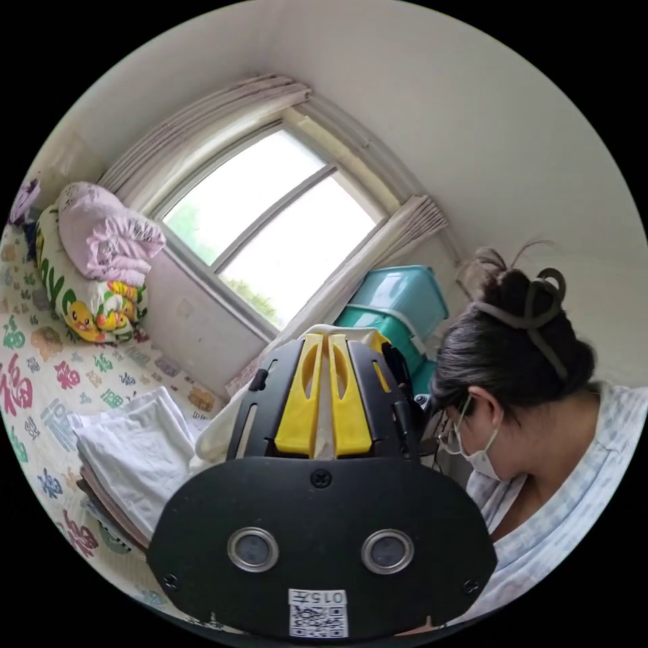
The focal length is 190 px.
Find the depth of the spot at pixel (x=330, y=261). Report lengths in feet.
Answer: 5.0
Find the depth of the spot at pixel (x=188, y=213). Report lengths in feet.
Answer: 3.6
Find the depth of the spot at pixel (x=231, y=264). Report lengths in feet.
Answer: 4.2
